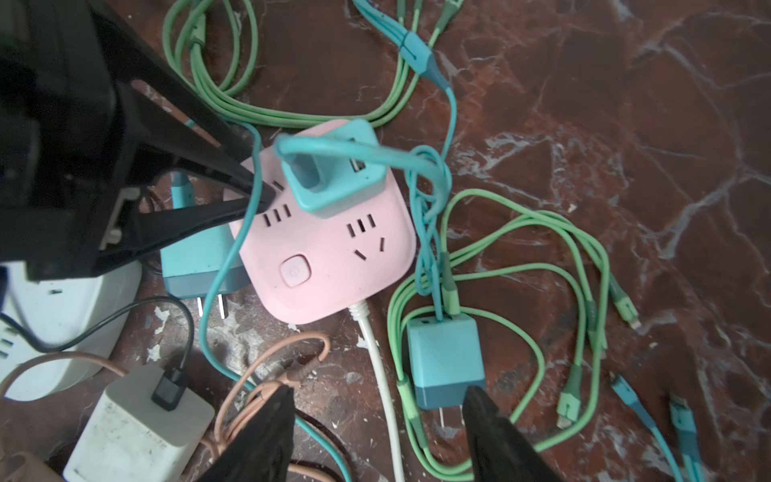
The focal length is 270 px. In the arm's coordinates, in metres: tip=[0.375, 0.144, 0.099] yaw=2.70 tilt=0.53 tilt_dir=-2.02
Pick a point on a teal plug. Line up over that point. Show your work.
Teal plug: at (191, 258)
Where the gripper would land: (372, 338)
Error right in the image ≈ -0.104 m
Error up in the image ≈ 0.047 m
Image right, in the arm's axes = (cos(yaw), sin(yaw)) = (cos(2.70), sin(2.70)) = (-0.904, 0.427)
Image up, in the arm's axes = (-sin(yaw), cos(yaw)) = (-0.427, -0.904)
Move = error right × image right + error up × image up = -0.104 × (-0.904, 0.427) + 0.047 × (-0.427, -0.904) = (0.074, -0.087) m
Goal = tip + move = (0.375, 0.144) + (0.074, -0.087) = (0.449, 0.057) m
Length of the move = √(0.074² + (-0.087)²) = 0.114 m
Already lined up (within 0.02 m)? 0.114 ≥ 0.02, so no
